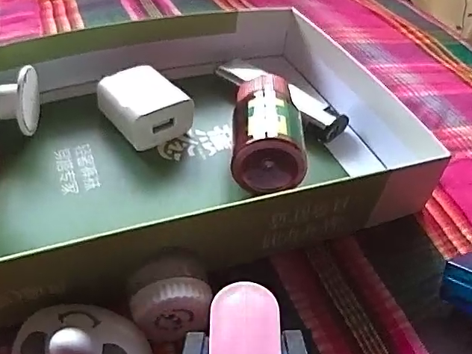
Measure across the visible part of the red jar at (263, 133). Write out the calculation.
Actual span: about 2.9 cm
Opposite edges: (232, 138), (302, 128)
Span in pixels = sqrt((302 - 232)^2 + (138 - 128)^2) = 71 px
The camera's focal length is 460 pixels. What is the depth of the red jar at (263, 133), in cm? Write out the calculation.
Distance = focal length * actual span / span in pixels = 460 * 2.9 / 71 = 18.8 cm
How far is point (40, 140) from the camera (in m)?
0.206
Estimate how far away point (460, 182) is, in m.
0.225
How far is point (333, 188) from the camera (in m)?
0.159
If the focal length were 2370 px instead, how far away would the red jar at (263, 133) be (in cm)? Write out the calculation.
Distance = focal length * actual span / span in pixels = 2370 * 2.9 / 71 = 96.8 cm
